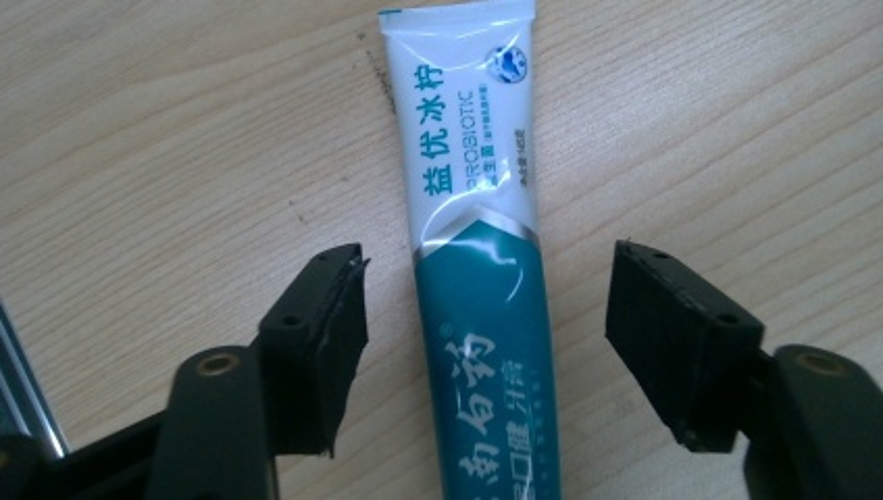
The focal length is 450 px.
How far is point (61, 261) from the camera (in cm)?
15.1
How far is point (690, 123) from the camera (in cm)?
13.3
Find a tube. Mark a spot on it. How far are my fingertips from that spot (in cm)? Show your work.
Where the fingertips would meet: at (480, 280), depth: about 11.4 cm
Tube: at (459, 46), depth: about 12.6 cm
Ahead = object depth - fingertip depth = 12.6 - 11.4 = 1.2 cm
Right of the fingertips: about -0.5 cm
Down from the fingertips: about -6.4 cm
Straight-line distance = sqrt(ahead^2 + right^2 + down^2) = sqrt(1.2^2 + (-0.5)^2 + (-6.4)^2) = 6.5 cm
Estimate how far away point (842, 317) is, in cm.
12.7
